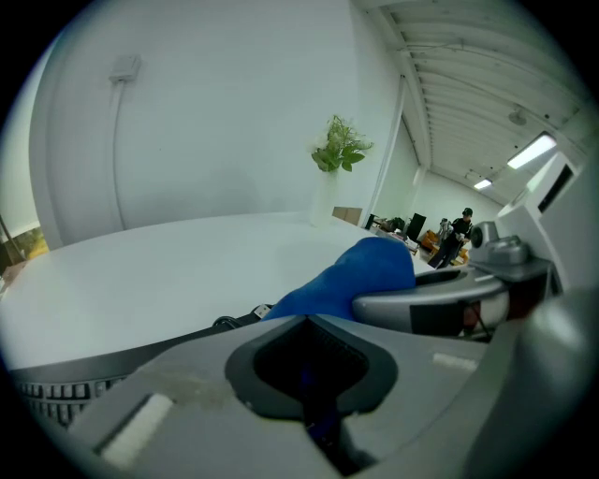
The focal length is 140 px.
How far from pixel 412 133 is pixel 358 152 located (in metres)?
2.957

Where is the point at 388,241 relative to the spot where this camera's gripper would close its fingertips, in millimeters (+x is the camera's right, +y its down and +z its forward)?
(67, -54, 1)

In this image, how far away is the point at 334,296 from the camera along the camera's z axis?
9.9cm

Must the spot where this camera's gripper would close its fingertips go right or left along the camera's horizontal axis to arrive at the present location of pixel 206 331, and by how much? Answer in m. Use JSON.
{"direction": "left", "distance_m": 0.104}

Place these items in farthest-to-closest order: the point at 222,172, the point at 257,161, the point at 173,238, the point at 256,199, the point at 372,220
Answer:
the point at 372,220, the point at 256,199, the point at 257,161, the point at 222,172, the point at 173,238

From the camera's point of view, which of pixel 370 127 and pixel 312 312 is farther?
pixel 370 127

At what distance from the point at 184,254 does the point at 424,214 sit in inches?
188.54

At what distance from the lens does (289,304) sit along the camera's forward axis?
11.9 centimetres

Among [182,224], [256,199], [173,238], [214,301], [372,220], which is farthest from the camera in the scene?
[372,220]

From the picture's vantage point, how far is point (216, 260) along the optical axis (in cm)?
21.7

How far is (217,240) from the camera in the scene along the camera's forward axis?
271mm

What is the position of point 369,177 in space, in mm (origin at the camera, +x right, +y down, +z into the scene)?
(634, -625, 1197)

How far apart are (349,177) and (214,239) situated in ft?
3.369

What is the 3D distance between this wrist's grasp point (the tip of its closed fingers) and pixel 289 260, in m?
0.151

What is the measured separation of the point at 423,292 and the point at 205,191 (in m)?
0.616

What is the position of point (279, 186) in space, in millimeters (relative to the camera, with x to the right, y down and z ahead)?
(-112, -272, 649)

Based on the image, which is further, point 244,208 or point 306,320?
point 244,208

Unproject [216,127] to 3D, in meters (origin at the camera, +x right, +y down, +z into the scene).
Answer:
(-0.298, -0.400, 0.363)

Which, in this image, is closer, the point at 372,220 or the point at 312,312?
the point at 312,312

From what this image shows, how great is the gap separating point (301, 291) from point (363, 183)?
52.18 inches

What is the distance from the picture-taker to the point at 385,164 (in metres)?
1.267

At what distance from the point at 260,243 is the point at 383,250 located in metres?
0.242

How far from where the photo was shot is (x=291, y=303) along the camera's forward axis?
0.119 meters

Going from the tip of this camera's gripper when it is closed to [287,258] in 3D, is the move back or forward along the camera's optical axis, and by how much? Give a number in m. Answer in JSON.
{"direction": "forward", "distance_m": 0.152}

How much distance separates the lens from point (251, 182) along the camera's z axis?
21.71 inches

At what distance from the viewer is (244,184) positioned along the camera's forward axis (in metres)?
0.536

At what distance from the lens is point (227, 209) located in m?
0.536
